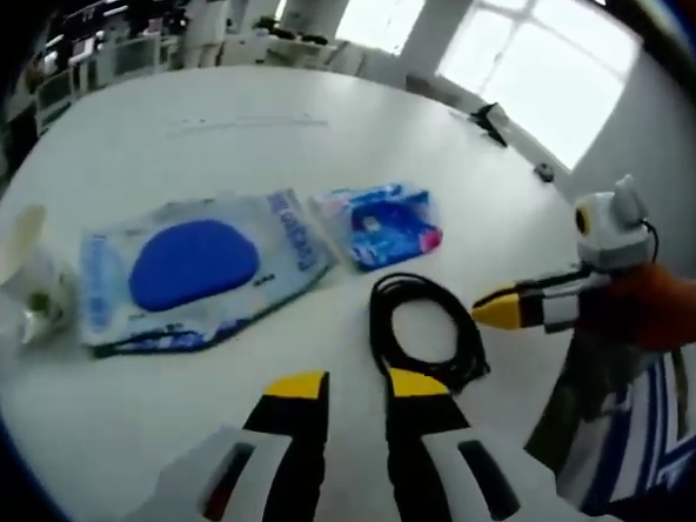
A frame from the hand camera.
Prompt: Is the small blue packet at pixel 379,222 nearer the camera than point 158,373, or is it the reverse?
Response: Point 158,373.

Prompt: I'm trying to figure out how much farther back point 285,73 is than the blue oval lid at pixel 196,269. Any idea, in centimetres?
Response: 48.5 cm.

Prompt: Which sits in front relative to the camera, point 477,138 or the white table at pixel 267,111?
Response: The white table at pixel 267,111.

